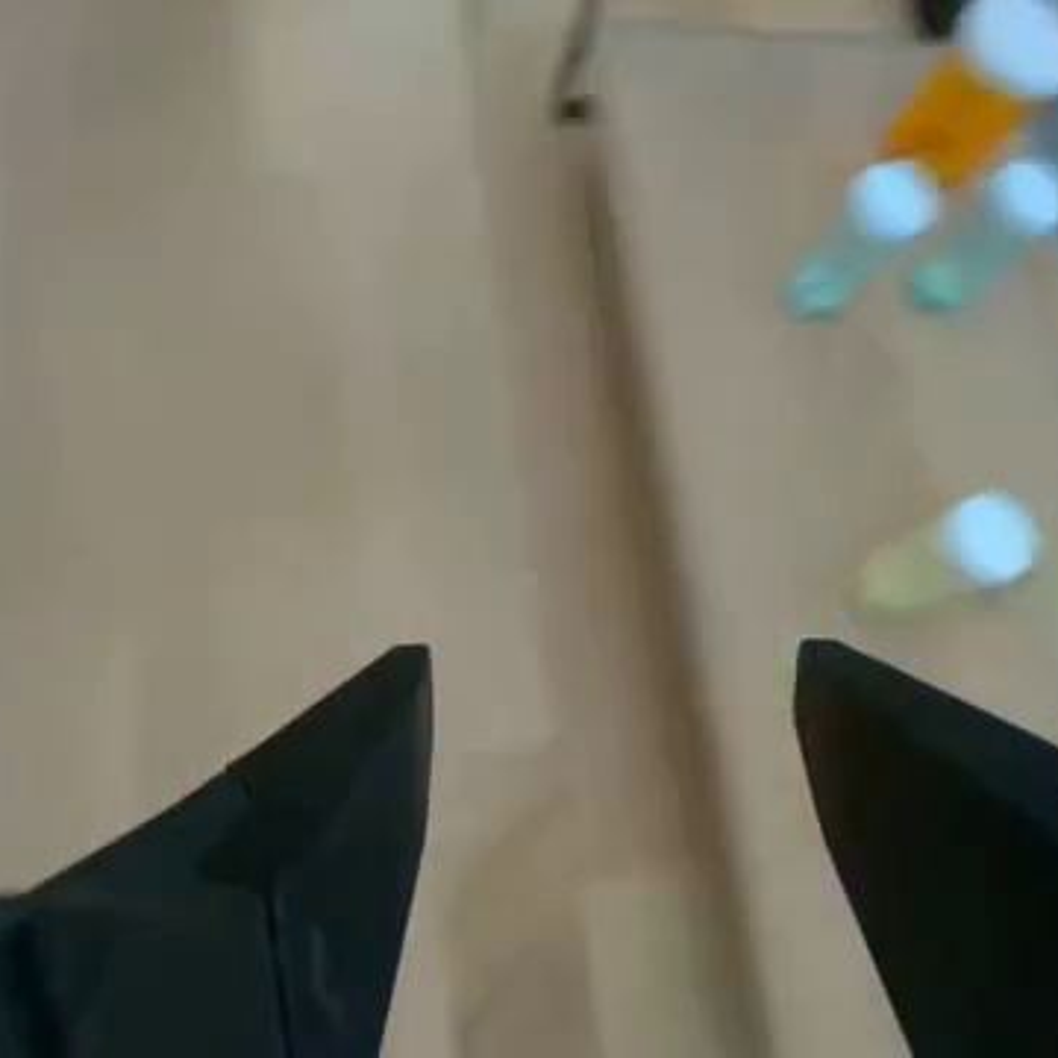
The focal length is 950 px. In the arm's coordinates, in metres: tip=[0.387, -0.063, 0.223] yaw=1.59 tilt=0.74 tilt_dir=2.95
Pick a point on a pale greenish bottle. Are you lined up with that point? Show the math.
Pale greenish bottle: at (1030, 192)
Going straight down, the gripper lands at: (439, 807)
Offset right in the picture ~ 0.183 m
Offset up in the picture ~ 0.196 m
Picture right, in the arm's axes = (cos(yaw), sin(yaw)) = (cos(1.59), sin(1.59)) = (-0.019, 1.000)
Picture up, in the arm's axes = (-sin(yaw), cos(yaw)) = (-1.000, -0.019)
Move = offset right * picture right + offset up * picture up = 0.183 * (-0.019, 1.000) + 0.196 * (-1.000, -0.019) = (-0.199, 0.179) m
New position = tip + move = (0.387, -0.063) + (-0.199, 0.179) = (0.188, 0.116) m
Distance to move = sqrt((-0.199)**2 + 0.179**2) = 0.268 m
Lined up (within 0.02 m)? 0.268 >= 0.02, so no
